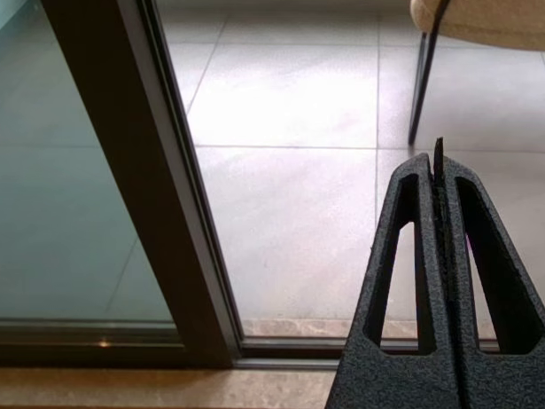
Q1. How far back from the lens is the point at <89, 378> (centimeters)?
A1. 122.7 cm

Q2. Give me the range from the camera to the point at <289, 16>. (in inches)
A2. 94.2 in

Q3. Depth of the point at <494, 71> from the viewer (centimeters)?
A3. 198.1 cm

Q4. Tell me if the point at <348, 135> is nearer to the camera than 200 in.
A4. yes

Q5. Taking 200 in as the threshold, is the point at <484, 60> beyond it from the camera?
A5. no

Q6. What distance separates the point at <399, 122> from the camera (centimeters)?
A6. 182.2 cm

